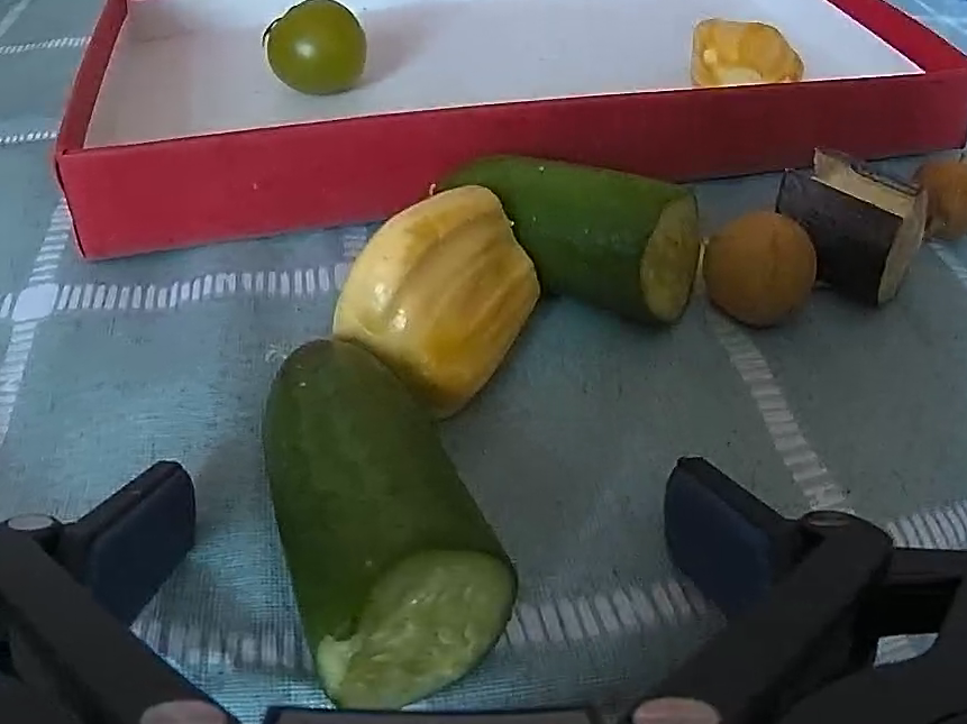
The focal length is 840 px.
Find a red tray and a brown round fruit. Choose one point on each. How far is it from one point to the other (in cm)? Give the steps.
Red tray: pixel (537, 40), depth ≈ 34.3 cm
Brown round fruit: pixel (762, 258), depth ≈ 19.2 cm
Offset in the image plane ≈ 10.1 cm
Depth offset = 34.3 - 19.2 = 15.1 cm
Straight-line distance = √(offset in the image plane² + depth offset²) = √(10.1² + 15.1²) = 18.2 cm
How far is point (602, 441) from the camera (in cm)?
17.4
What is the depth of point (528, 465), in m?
0.169
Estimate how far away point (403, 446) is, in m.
0.137
